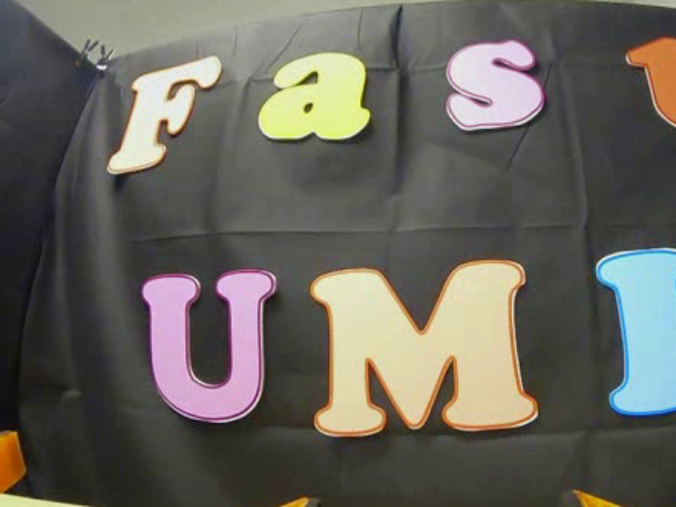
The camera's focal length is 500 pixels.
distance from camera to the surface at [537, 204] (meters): 0.777
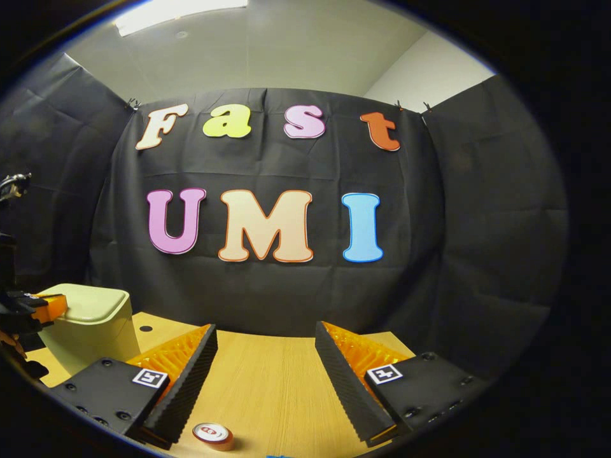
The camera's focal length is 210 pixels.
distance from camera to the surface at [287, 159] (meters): 0.806
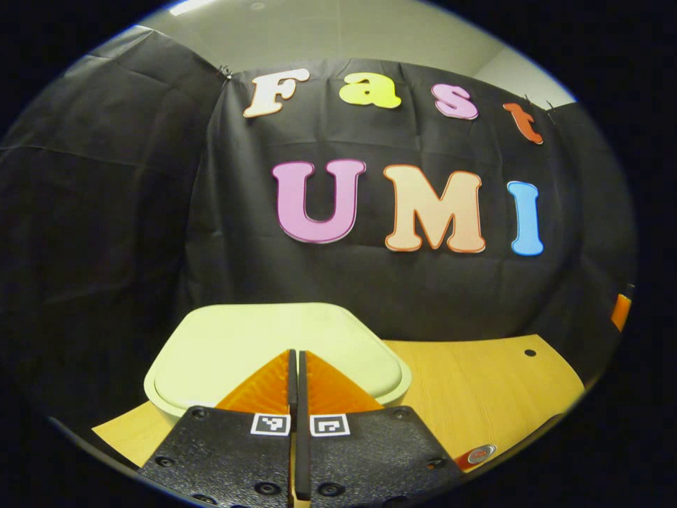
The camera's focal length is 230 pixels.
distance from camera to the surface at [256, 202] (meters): 0.697
